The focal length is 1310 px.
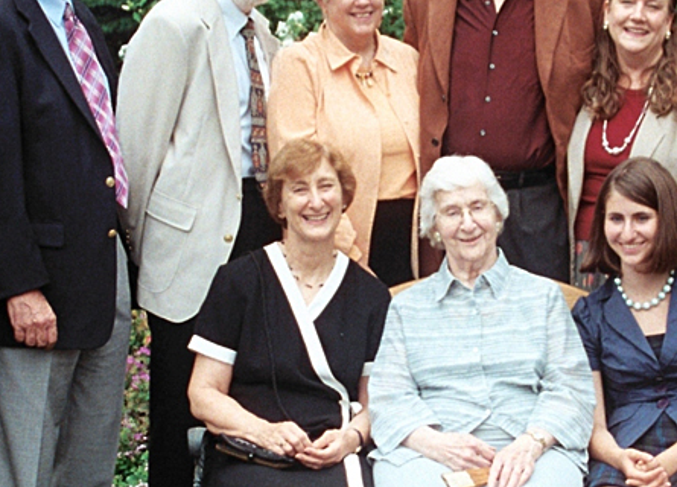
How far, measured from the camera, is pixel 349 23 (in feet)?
14.5

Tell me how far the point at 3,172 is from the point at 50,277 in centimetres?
35

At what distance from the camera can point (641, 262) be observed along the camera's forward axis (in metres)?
4.00

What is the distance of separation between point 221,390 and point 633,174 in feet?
4.66

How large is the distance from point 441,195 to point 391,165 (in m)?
0.58

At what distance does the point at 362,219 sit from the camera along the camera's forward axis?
14.6 ft

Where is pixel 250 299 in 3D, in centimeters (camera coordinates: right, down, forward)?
(-27, 17, 404)

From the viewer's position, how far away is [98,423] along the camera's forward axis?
4.47 metres

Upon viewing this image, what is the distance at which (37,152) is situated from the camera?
412cm

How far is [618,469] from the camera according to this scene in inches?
151

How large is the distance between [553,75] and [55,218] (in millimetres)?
1704

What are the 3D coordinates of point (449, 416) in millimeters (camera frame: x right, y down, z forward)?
(337, 524, 3954)

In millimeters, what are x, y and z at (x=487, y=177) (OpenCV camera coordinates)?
(455, -202, 3983)

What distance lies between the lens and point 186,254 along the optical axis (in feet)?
14.3

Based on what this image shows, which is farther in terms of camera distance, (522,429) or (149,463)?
(149,463)

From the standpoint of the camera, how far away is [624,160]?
428 centimetres

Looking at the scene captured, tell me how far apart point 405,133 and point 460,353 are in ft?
2.98

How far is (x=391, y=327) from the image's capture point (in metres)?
4.02

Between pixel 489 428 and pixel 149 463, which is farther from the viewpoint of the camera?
pixel 149 463

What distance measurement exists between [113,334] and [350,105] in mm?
1096
